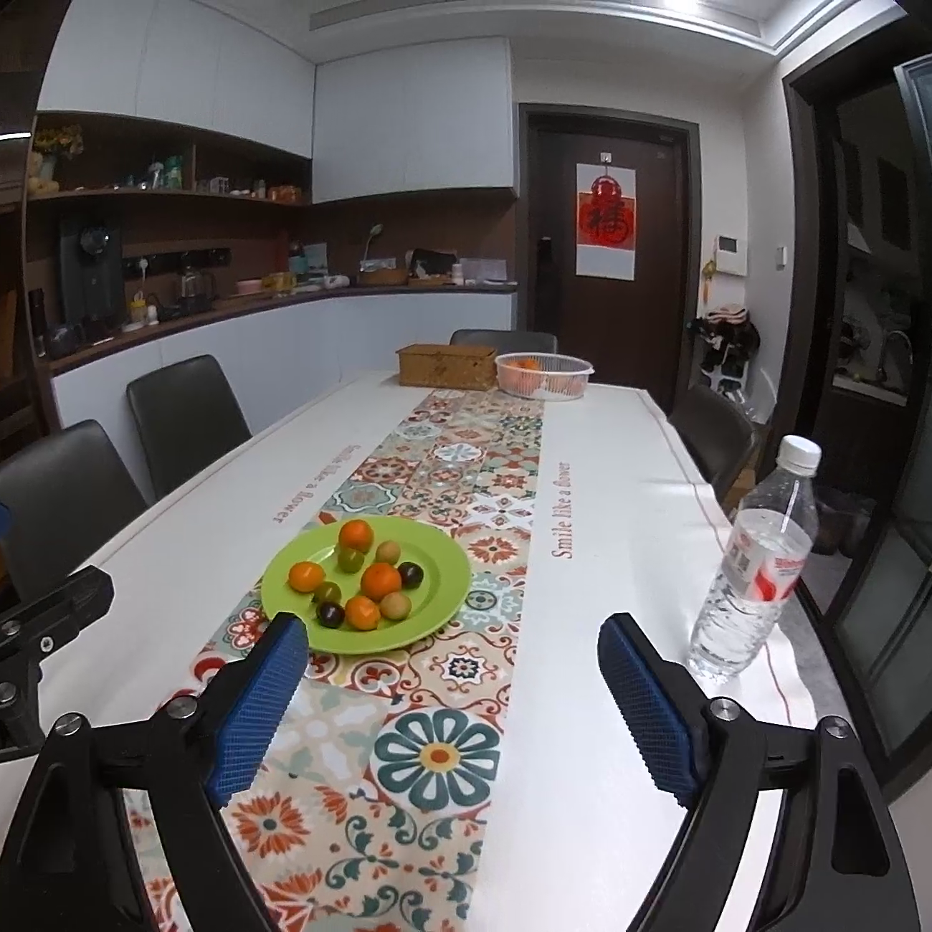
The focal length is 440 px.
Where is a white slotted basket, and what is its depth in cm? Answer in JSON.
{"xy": [544, 375], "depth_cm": 104.0}
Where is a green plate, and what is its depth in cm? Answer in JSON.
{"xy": [440, 574], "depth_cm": 46.6}
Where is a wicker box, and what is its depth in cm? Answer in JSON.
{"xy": [445, 366], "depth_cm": 115.6}
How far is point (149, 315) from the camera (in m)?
1.29
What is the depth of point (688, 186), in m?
1.71
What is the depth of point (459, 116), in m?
1.51
